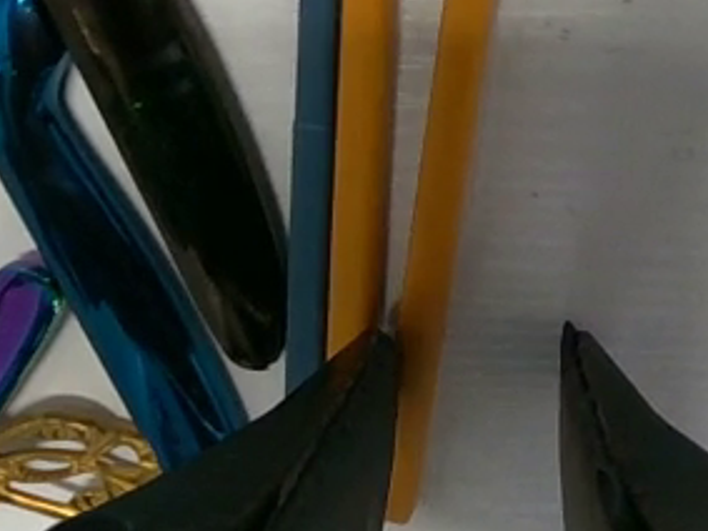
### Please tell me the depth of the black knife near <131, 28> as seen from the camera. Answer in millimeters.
about 134 mm

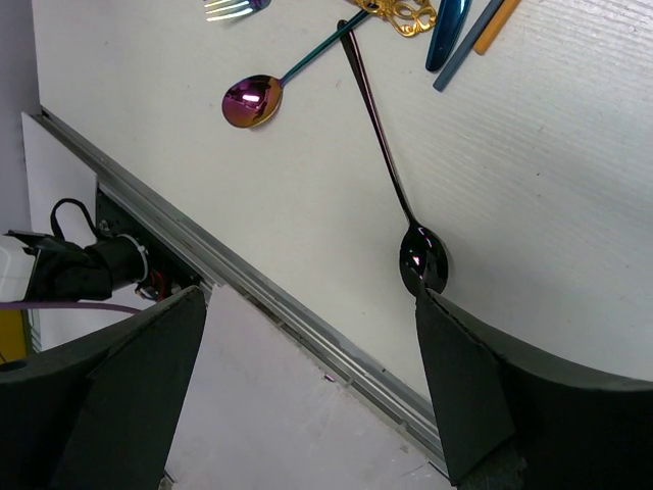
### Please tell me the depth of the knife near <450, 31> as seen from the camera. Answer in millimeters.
about 245 mm

